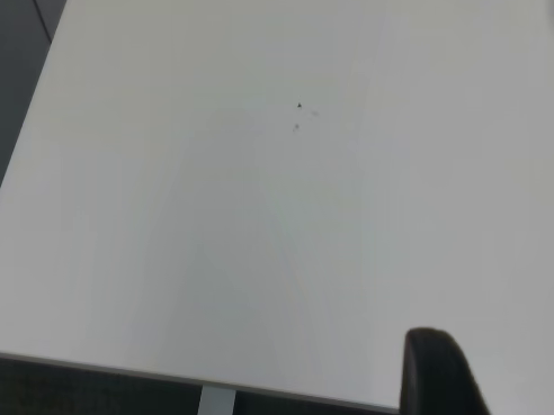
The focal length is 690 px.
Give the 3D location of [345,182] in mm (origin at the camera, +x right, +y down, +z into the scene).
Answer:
(53, -19, 538)

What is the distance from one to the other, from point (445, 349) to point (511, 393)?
15.12 inches

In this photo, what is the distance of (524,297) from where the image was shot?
0.493 meters

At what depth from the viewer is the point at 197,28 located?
0.612m

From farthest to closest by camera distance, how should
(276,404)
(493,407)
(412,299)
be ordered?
(276,404), (412,299), (493,407)

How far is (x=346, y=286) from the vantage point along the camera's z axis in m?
0.498

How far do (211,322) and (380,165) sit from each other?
0.594 ft

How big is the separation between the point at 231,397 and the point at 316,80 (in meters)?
0.792

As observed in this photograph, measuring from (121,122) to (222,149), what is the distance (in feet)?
0.289

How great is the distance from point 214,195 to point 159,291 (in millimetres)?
88

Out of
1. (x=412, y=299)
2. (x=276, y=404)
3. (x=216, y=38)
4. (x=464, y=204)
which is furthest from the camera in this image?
(x=276, y=404)

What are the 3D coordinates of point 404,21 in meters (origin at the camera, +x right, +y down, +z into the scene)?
(0.112, -0.163, 0.613)

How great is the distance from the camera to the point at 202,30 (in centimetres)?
61.1

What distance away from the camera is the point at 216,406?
1.220m

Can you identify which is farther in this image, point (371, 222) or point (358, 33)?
point (358, 33)

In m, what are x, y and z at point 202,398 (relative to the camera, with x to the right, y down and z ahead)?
(-0.134, 0.342, 1.227)

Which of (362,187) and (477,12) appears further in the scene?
(477,12)

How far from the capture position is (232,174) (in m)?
0.542

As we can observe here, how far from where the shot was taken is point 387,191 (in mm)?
534

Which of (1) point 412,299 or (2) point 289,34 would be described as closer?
(1) point 412,299

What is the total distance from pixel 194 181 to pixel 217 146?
3.7cm

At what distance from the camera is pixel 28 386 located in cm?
126.0

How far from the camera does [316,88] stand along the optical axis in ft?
1.905
